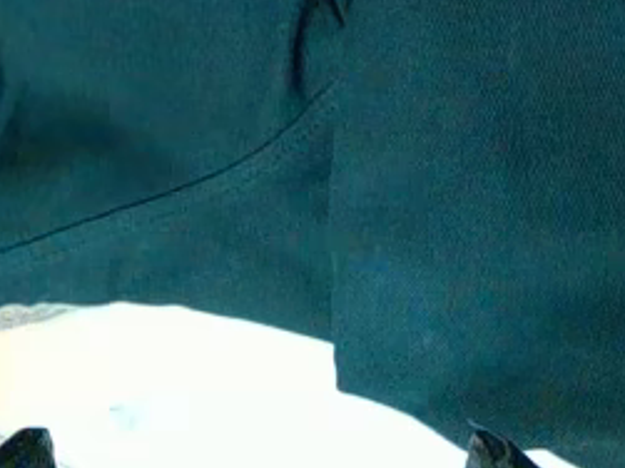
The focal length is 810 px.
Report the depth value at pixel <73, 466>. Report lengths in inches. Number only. 12.6
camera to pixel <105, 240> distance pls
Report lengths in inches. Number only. 9.7
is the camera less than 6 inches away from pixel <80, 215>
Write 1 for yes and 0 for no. 0
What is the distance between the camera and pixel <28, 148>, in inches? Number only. 9.8
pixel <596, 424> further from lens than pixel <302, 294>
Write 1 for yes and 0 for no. 0
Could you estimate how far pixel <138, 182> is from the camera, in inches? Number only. 9.3
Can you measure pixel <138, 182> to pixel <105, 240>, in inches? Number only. 0.9
